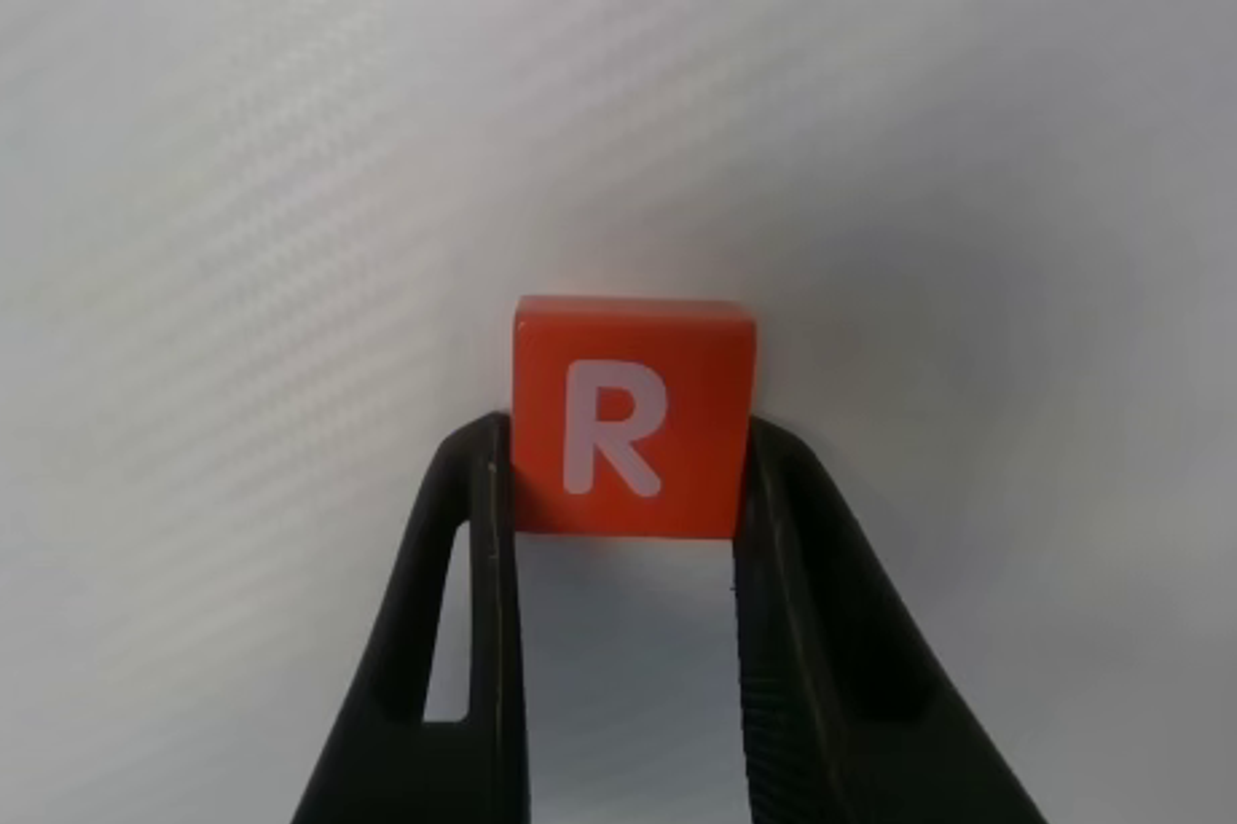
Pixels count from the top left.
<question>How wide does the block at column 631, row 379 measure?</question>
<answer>Probably around 0.029 m.</answer>
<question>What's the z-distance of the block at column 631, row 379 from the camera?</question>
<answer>About 0.106 m from the camera.</answer>
